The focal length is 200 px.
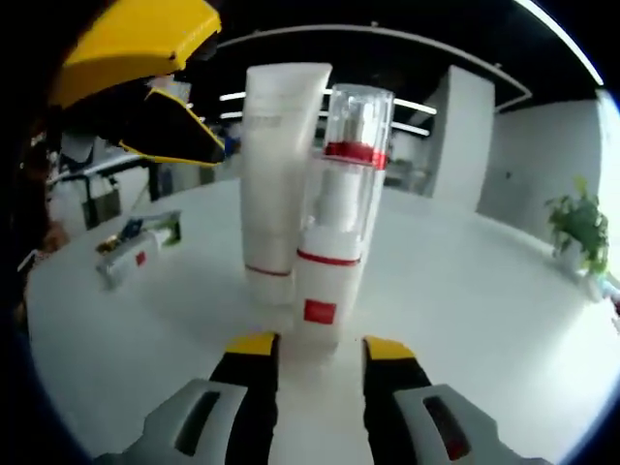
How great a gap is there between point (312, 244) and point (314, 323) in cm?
4.2

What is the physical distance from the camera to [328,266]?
83 millimetres

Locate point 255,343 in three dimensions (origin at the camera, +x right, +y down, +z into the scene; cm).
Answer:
(-3.2, 4.9, 8.7)

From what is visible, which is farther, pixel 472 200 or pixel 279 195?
pixel 472 200

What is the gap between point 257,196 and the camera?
129mm

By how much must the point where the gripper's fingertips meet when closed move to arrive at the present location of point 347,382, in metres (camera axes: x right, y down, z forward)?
(0.004, 0.033, -0.020)

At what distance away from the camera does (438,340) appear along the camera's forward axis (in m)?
0.141

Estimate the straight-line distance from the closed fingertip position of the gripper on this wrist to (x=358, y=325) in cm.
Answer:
3.6

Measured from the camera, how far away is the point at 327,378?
110 mm

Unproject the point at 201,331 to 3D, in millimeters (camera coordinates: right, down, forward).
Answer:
(-90, 67, 123)

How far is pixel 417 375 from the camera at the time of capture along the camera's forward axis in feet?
0.206

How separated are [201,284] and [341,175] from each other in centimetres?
17.1

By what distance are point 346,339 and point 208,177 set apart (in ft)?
10.252

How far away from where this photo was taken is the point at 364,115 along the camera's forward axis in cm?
9.9

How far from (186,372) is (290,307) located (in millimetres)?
101

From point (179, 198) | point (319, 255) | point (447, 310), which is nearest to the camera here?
point (319, 255)

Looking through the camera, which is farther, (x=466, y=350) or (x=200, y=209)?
(x=200, y=209)

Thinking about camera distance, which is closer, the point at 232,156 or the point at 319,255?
the point at 319,255

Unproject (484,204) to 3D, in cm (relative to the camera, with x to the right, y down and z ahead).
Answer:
(267.0, -61.6, 257.4)

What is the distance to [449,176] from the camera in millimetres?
2229

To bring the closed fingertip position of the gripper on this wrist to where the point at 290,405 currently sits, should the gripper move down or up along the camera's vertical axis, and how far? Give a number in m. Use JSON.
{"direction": "down", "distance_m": 0.037}

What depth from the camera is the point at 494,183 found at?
2.321 meters

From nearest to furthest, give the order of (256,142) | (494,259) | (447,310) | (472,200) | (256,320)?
(256,142) < (256,320) < (447,310) < (494,259) < (472,200)

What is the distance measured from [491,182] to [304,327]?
3.721 meters

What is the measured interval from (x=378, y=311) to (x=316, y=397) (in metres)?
0.099

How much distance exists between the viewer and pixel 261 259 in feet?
0.484

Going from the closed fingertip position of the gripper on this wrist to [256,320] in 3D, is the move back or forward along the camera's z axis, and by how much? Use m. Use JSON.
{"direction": "forward", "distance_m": 0.019}
